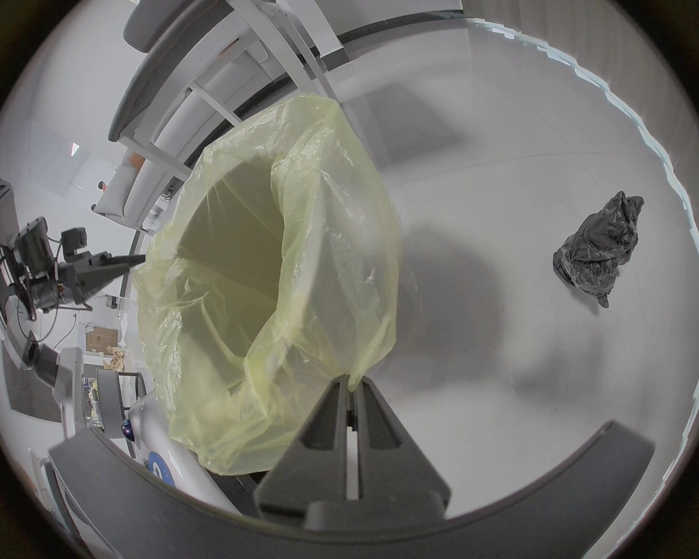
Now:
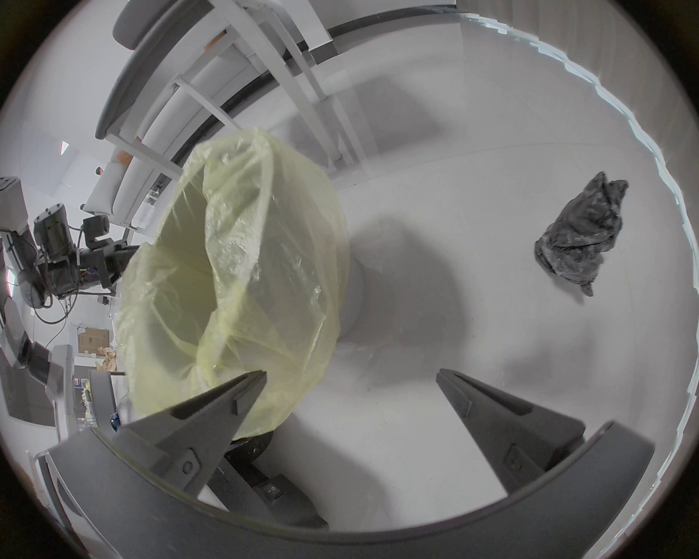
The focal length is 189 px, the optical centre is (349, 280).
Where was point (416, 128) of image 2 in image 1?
[433, 137]
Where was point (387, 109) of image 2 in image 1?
[403, 117]
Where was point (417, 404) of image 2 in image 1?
[439, 413]
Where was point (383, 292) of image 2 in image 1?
[406, 303]
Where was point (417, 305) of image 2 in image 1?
[440, 316]
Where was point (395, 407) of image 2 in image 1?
[417, 416]
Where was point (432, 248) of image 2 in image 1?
[454, 259]
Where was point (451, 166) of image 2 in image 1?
[470, 176]
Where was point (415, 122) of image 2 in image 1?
[432, 130]
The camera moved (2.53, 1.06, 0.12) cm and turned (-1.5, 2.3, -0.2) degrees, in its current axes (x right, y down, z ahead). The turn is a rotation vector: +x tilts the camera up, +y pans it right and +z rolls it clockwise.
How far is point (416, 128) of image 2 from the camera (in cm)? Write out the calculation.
Match in image 1: (433, 137)
Lens distortion: too large to triangulate
Estimated depth ≈ 33.8 cm
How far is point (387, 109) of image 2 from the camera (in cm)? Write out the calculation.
Match in image 1: (403, 117)
Lens distortion: too large to triangulate
Estimated depth ≈ 38.3 cm
